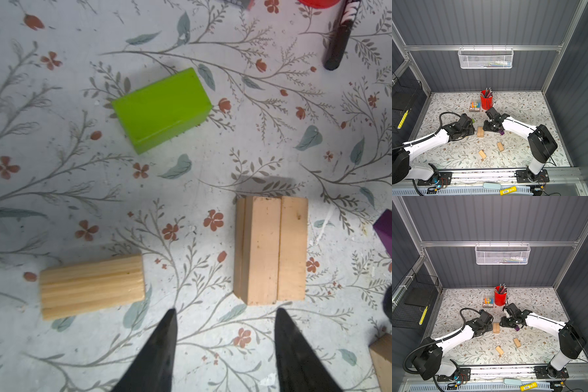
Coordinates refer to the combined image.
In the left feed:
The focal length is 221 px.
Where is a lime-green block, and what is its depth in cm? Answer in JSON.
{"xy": [160, 109], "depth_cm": 14.9}
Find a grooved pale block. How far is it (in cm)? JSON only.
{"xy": [91, 286], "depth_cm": 14.4}
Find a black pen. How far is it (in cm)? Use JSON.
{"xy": [340, 33], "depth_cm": 21.9}
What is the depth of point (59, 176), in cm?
15.4
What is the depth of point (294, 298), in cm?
17.1
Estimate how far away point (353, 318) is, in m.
0.22
